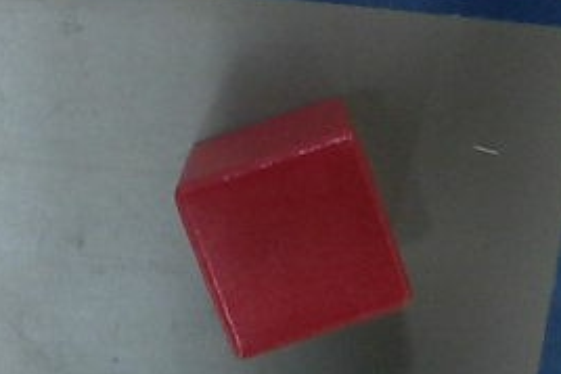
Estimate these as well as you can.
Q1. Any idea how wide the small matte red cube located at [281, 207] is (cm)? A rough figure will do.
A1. 5 centimetres

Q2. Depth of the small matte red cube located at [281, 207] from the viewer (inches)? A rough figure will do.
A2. 9 inches

